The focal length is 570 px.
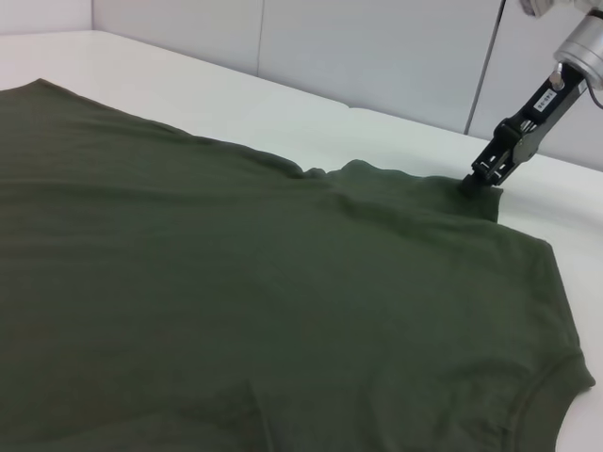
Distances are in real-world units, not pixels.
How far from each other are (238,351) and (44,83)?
561mm

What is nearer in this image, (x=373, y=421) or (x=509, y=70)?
(x=373, y=421)

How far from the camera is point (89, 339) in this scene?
33.9cm

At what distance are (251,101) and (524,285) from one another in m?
0.53

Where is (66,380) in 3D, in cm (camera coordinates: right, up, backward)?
(-12.1, -8.0, -30.8)

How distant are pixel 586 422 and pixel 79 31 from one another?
107.4 cm

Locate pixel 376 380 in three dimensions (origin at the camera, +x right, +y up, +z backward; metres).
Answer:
(0.048, -0.089, -0.340)

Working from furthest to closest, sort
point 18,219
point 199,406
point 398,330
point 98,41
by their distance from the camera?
point 98,41, point 18,219, point 398,330, point 199,406

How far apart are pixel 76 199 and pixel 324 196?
22.7cm

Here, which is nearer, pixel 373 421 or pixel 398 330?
pixel 373 421

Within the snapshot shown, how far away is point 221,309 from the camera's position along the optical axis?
383 millimetres

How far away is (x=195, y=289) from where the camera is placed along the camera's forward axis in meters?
0.40

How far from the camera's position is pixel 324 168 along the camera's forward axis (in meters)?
0.66

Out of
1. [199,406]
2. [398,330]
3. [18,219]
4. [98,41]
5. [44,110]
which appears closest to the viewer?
[199,406]

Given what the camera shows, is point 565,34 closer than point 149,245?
No

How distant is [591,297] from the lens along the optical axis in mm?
468

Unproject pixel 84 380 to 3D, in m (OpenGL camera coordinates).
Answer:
(-0.113, -0.081, -0.309)

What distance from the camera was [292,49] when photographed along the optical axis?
959 mm

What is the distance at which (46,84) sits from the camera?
0.75m

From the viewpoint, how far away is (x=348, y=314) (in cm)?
39.6

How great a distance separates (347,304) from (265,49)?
687mm

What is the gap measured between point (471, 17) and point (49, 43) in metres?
0.69

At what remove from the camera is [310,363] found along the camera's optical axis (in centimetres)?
34.6
